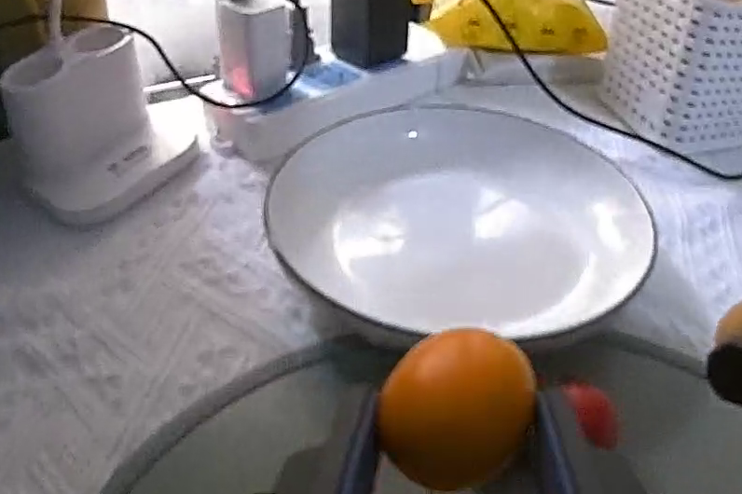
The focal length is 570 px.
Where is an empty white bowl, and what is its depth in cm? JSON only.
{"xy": [462, 222], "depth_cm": 28.2}
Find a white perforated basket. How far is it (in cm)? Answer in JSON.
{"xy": [691, 63], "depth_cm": 31.8}
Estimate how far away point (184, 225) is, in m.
0.267
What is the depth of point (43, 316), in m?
0.209
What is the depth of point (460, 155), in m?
0.315
